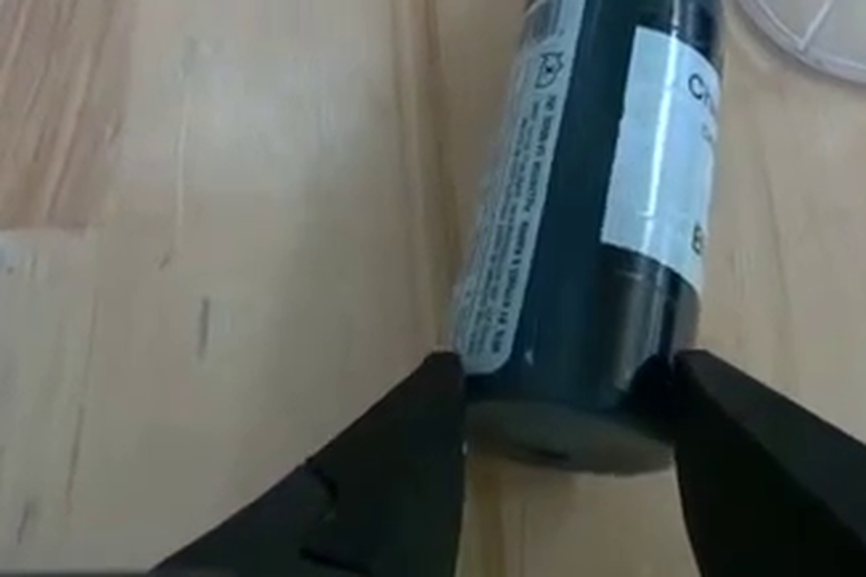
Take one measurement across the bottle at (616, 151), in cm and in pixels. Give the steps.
Real size ≈ 3.0 cm
Edge pixels: (501, 130), (709, 168)
Size in the image = √((709 - 501)² + (168 - 130)²) = 211 px
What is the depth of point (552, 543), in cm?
12.6
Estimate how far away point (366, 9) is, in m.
0.163
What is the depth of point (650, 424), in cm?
10.5
